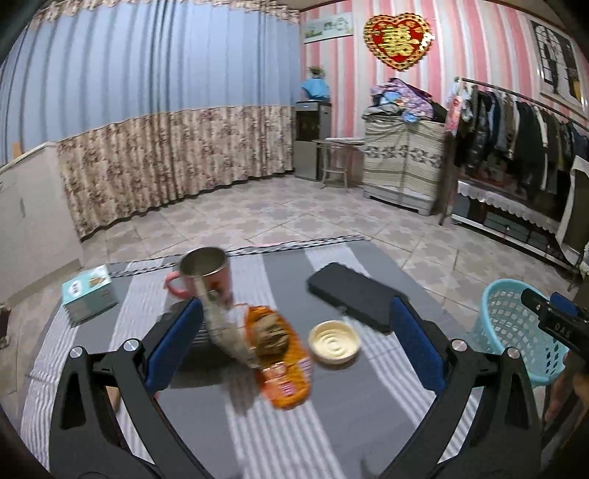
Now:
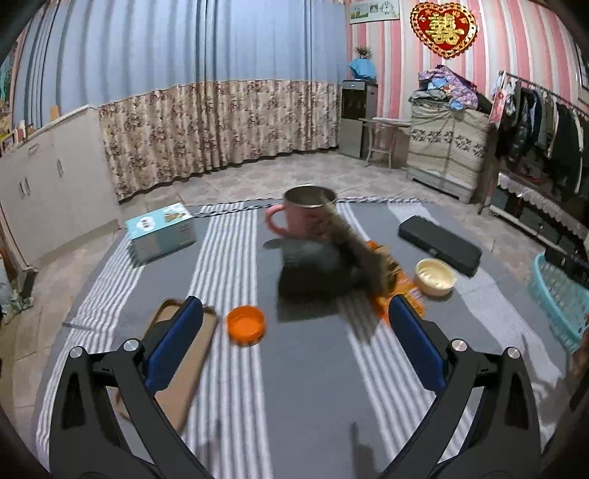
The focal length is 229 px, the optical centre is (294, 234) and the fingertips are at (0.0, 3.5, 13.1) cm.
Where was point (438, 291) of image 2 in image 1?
[334, 360]
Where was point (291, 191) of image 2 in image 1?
[190, 254]
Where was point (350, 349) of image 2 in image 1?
[225, 420]
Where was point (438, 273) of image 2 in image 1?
[341, 337]
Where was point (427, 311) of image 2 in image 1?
[318, 383]
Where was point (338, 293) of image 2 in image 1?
[218, 365]
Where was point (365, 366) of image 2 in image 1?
[238, 437]
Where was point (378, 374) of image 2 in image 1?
[250, 446]
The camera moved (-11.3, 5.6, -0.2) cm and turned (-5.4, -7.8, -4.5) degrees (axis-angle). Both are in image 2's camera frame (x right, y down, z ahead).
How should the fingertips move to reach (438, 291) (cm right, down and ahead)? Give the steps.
Match in image 1: (334, 360)
Lens distortion: too large to triangulate
Estimated depth ≈ 23.4 cm
Right of the camera ≈ 17.9 cm
Down from the camera ≈ 7.0 cm
From the fingertips = (right, down, depth) - fingertips = (17.9, 7.0, 23.4) - (0.0, 3.5, 13.1) = (17.9, 3.5, 10.3) cm
Between the fingers? no
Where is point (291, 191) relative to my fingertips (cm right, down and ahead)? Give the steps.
Match in image 1: (190, 254)
Lens distortion: too large to triangulate
Estimated depth ≈ 34.7 cm
Right of the camera = (x - centre x) · depth / focal length = (291 - 294) · 34.7 / 229 = -0.5 cm
Down from the camera = (y - centre y) · depth / focal length = (191 - 234) · 34.7 / 229 = -6.5 cm
From the fingertips = (right, down, depth) - fingertips = (-0.5, -6.5, 34.7) - (0.0, 3.5, 13.1) = (-0.5, -10.0, 21.6) cm
Between the fingers? no
